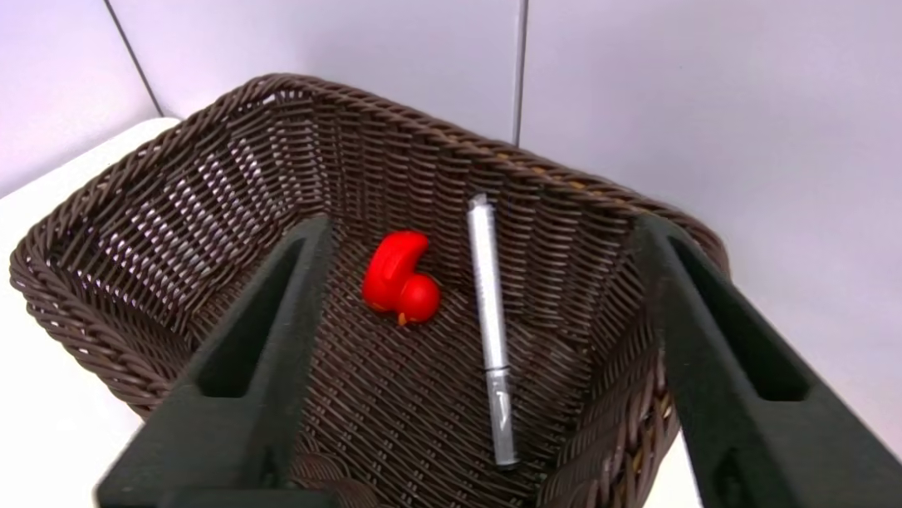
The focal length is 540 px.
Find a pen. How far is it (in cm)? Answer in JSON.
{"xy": [491, 326], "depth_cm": 29.0}
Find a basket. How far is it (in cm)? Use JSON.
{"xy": [146, 226], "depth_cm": 30.8}
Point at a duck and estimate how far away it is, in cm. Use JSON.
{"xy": [399, 275], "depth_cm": 30.7}
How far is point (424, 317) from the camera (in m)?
0.318
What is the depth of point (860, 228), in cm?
20.6
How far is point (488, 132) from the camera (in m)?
0.295
